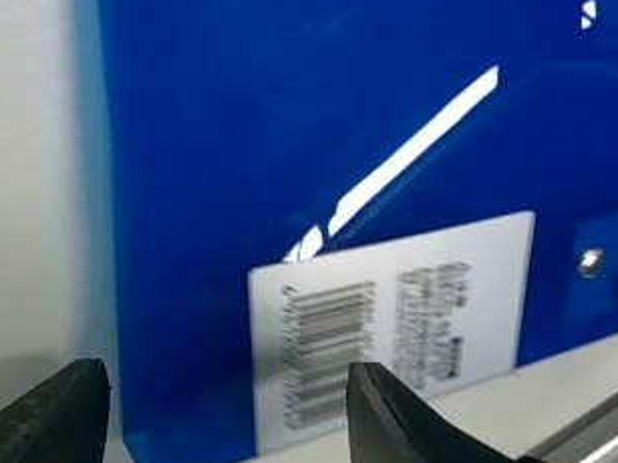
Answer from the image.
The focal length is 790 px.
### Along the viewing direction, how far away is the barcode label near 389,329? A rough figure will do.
0.18m

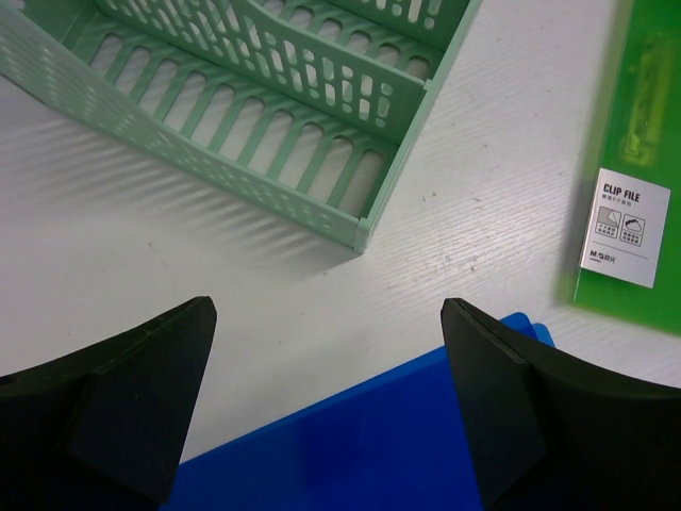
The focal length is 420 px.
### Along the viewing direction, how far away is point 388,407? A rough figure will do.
0.27m

